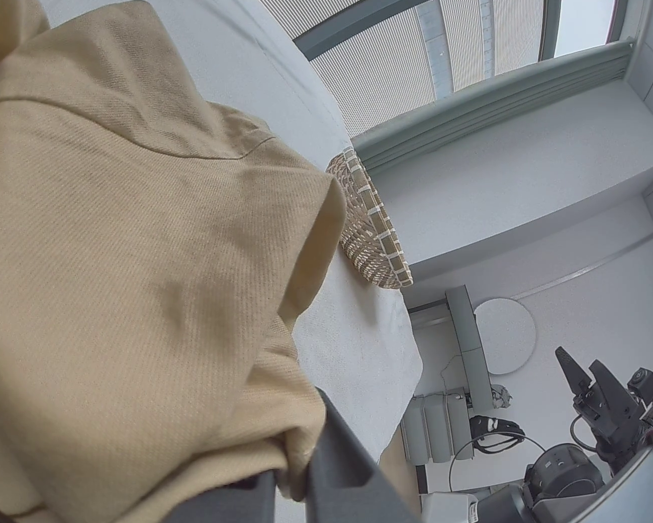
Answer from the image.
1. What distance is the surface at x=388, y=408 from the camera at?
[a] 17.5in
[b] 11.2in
a
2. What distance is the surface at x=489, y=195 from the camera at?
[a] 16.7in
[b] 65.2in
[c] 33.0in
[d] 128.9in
b
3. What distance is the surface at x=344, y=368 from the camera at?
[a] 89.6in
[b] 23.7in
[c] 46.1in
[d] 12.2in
d
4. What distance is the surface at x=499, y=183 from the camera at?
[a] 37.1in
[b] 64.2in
b
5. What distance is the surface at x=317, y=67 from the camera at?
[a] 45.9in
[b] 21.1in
a
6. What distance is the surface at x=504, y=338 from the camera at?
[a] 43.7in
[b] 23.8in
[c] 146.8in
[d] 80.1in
d
